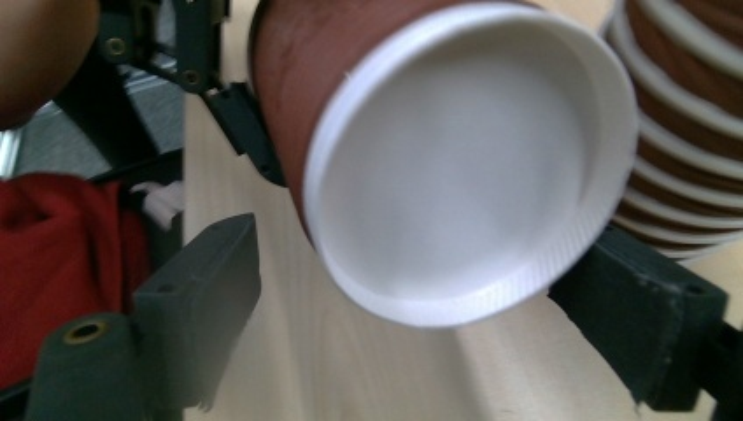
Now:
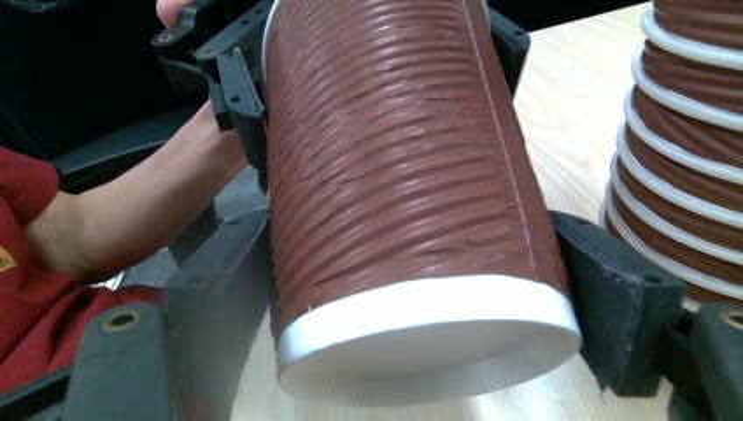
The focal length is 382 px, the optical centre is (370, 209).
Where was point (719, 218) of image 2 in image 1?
[675, 152]
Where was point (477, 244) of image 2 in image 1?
moved
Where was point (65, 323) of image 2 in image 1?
out of view
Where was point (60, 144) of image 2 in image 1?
out of view
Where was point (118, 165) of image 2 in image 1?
out of view
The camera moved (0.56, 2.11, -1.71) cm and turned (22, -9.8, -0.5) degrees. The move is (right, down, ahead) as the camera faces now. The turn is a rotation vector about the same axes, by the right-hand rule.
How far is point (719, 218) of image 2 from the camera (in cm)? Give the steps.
Same point in image 1: (675, 152)
Lens distortion: small
Corrected for the turn = (675, 152) rotated by (-22, 9.8, 0.5) degrees = (808, 308)
Parallax in y = 308 - 218 = 90 px
Pixels from centre = 308 - 209 = 99 px
Depth = (focal length · move down - pixels from centre · move ahead) / parallax = (382 · 2.11 - 99 · (-1.71)) / 90 = (806.02 - (-169.29)) / 90 = 975.31 / 90 = 10.8 cm
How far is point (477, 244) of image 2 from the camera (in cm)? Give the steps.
Same point in image 1: it moved, so can't triangulate
Depth by eye ≈ 7.1 cm
